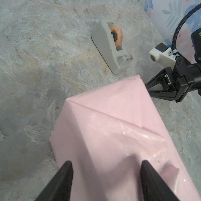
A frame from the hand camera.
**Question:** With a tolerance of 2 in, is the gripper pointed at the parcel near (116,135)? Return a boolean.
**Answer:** true

